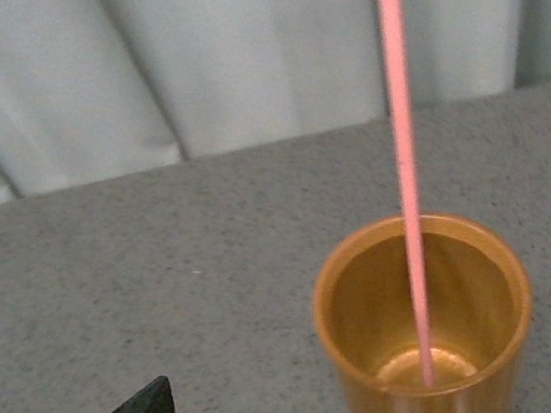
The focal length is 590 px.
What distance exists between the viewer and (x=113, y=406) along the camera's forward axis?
0.362 meters

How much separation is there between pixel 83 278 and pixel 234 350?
13.5cm

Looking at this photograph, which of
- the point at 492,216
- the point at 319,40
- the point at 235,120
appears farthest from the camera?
the point at 235,120

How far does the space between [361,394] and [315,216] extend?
22.1 cm

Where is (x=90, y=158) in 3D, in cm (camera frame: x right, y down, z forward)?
(-14.1, -3.6, 48.3)

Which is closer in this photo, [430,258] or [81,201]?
[430,258]

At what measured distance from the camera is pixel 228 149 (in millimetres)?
506

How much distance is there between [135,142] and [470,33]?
26.9 cm

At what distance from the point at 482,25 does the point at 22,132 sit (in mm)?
346

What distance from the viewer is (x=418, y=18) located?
449mm

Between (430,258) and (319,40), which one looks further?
(319,40)

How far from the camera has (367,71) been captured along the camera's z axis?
45.2cm

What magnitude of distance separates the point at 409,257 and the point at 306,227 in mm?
185

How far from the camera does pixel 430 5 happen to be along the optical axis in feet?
1.435

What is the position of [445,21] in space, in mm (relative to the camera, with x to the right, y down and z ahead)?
(128, -139, 443)

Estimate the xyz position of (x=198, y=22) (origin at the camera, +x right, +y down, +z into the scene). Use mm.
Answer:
(-51, -125, 424)

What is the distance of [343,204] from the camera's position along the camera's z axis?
0.424 meters

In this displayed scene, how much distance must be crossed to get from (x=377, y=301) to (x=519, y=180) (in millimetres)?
197

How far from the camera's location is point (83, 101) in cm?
44.2

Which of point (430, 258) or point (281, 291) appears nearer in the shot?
point (430, 258)

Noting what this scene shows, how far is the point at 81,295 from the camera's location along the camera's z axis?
0.425 m

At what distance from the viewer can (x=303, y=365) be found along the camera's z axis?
347mm

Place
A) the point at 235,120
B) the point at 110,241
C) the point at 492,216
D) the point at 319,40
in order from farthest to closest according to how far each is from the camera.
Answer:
the point at 235,120 > the point at 110,241 > the point at 319,40 > the point at 492,216
